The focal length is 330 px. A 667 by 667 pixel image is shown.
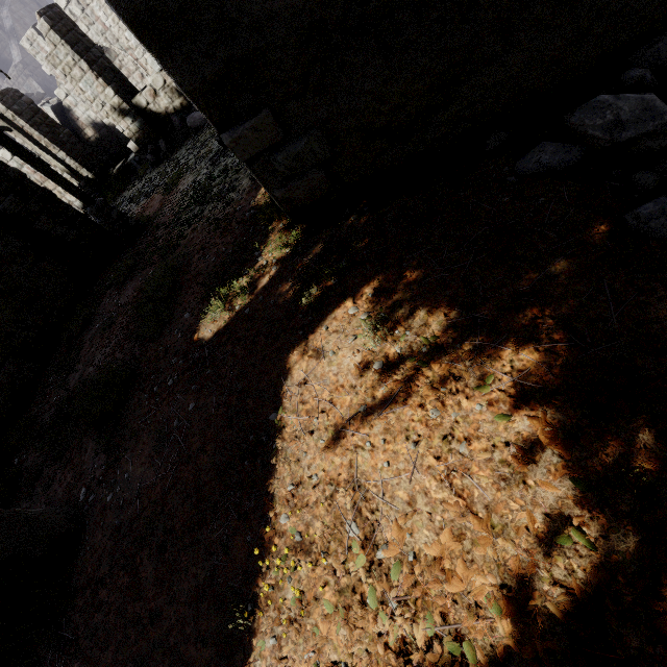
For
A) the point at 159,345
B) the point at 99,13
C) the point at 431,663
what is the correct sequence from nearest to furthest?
1. the point at 431,663
2. the point at 159,345
3. the point at 99,13

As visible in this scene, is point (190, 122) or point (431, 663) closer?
point (431, 663)

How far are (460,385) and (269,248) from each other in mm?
3625

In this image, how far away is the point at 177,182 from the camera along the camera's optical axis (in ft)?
35.0

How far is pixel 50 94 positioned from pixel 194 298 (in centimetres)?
4150

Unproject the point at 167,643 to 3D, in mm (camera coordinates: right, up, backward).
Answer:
(-1363, -2542, -2734)

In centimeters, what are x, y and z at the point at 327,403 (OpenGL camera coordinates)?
(-5, -65, -310)

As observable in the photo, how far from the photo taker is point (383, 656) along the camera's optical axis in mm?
1961

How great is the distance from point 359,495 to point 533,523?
3.73ft

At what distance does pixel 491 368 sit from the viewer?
247 centimetres

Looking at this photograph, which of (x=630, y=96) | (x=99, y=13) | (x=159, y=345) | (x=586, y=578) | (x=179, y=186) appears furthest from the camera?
(x=99, y=13)

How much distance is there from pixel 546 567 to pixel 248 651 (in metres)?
2.10

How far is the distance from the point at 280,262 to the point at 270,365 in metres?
1.71

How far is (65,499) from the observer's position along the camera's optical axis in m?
4.68

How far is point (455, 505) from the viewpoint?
2.13 m

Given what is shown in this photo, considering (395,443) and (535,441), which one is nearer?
(535,441)

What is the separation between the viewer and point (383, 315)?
3260mm

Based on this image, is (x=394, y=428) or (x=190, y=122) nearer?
(x=394, y=428)

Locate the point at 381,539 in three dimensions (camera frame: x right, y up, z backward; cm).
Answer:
(33, -141, -228)

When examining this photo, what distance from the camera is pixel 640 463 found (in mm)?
1785

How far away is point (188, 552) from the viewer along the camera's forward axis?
3.09m

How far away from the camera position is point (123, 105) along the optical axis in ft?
45.0

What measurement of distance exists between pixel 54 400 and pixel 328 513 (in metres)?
7.04
